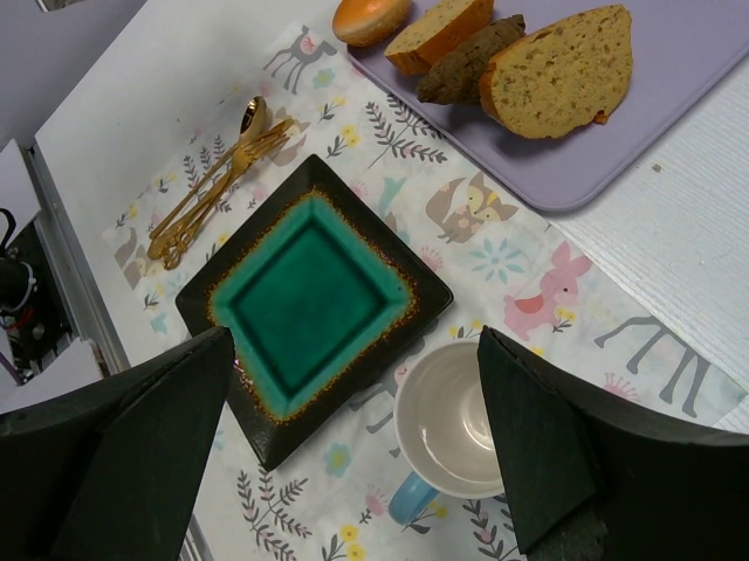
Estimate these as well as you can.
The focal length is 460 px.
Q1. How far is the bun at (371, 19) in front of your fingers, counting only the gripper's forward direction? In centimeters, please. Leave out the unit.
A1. 38.5

